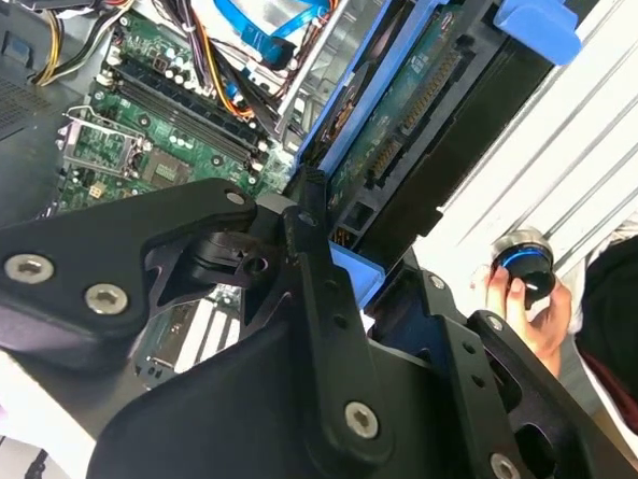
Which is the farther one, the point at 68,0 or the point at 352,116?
the point at 68,0

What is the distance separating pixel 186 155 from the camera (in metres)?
0.412

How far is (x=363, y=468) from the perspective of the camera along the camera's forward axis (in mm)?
59

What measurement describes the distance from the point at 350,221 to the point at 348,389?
0.214ft

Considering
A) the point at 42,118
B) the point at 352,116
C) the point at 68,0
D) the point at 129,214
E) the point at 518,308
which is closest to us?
the point at 129,214

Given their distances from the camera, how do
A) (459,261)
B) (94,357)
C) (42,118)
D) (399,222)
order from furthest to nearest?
(459,261)
(42,118)
(399,222)
(94,357)

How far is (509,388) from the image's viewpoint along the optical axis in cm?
10.6

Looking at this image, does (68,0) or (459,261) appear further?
(459,261)

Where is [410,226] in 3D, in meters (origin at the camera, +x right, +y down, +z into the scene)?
(0.026, -0.004, 0.122)

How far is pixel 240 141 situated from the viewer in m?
0.394

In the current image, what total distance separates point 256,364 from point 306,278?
0.021 m

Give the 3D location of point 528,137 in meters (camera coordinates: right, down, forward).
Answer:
(0.205, -0.100, 0.414)

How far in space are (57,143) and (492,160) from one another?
414mm

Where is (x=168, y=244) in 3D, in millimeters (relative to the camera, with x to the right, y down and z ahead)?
(-33, 1, 93)

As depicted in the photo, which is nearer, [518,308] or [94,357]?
[94,357]

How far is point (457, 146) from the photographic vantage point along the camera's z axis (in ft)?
0.359

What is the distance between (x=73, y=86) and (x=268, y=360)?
41.2 cm

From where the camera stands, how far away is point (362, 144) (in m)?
0.130

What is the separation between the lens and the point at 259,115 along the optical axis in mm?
327

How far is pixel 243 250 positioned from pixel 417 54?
72 millimetres

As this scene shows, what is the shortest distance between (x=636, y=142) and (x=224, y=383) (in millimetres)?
490

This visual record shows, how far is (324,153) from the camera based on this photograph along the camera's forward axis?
6.30 inches

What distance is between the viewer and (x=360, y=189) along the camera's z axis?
11.8 cm
